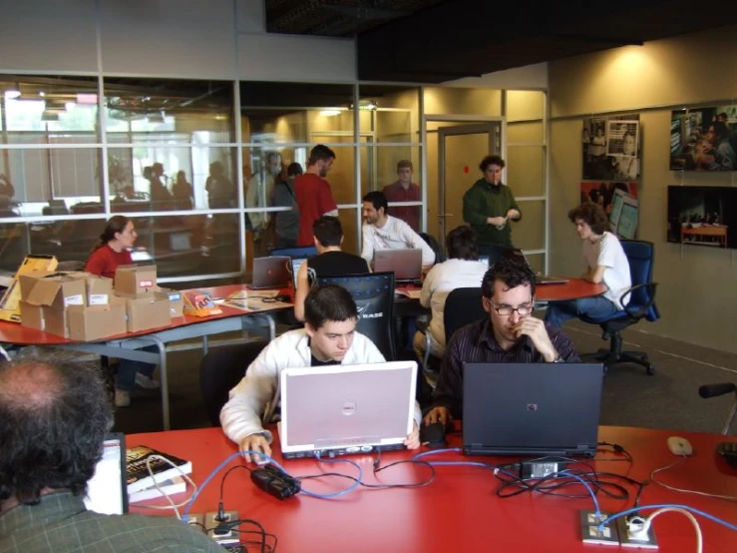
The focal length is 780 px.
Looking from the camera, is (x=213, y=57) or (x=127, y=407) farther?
(x=213, y=57)

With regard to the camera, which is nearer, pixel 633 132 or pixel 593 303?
pixel 593 303

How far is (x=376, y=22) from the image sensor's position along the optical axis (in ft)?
22.3

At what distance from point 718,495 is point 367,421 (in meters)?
0.96

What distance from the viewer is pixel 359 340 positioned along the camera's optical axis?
286cm

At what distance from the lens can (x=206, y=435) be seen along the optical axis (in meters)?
2.57

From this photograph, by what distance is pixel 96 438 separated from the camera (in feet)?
4.21

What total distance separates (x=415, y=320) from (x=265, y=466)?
10.4 ft

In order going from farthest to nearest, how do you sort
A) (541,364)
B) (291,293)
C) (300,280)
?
1. (291,293)
2. (300,280)
3. (541,364)

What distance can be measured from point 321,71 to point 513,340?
205 inches

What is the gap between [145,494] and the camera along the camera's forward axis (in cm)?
211

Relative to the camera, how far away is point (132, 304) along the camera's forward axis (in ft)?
14.4

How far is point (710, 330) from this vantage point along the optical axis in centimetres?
690

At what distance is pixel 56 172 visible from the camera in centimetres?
653

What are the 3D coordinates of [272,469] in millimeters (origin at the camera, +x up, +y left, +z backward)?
(-544, 270, -2201)

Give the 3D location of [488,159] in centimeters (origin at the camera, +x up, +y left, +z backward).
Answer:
(111, -113, -739)

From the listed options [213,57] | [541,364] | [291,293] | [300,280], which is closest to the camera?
[541,364]

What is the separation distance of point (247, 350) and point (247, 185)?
177 inches

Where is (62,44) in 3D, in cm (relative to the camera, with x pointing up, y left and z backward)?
(190, 251, -639)

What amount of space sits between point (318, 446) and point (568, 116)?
6883 millimetres

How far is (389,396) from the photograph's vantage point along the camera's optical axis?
88.6 inches

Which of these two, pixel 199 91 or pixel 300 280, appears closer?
pixel 300 280

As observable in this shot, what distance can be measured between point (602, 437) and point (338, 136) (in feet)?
18.4
